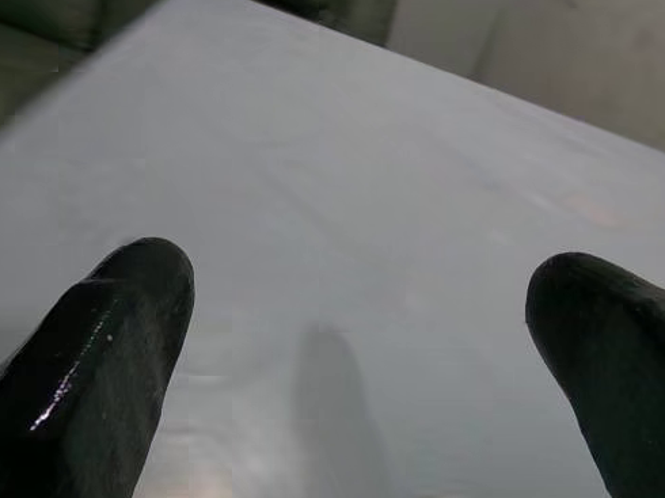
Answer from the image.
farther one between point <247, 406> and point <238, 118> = Point <238, 118>
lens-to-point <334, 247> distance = 25.1 centimetres
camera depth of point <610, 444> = 8.0 centimetres
